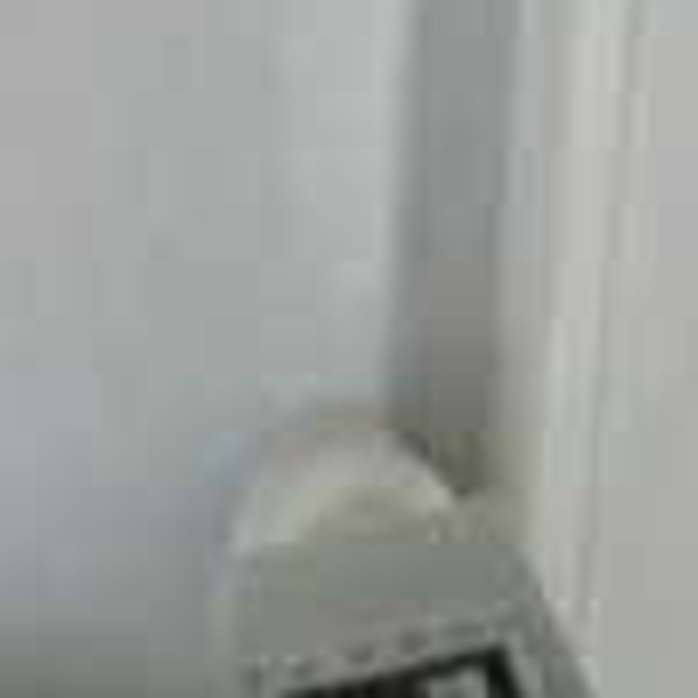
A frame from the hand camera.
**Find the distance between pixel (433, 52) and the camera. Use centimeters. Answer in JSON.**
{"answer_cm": 16}

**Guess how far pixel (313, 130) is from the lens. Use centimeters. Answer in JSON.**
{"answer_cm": 16}

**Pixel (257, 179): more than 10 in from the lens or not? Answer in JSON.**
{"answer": false}

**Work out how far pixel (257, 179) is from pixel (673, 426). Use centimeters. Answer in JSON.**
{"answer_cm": 6}

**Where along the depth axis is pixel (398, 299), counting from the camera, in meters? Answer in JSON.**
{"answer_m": 0.16}

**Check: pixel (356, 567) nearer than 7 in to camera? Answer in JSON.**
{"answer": true}

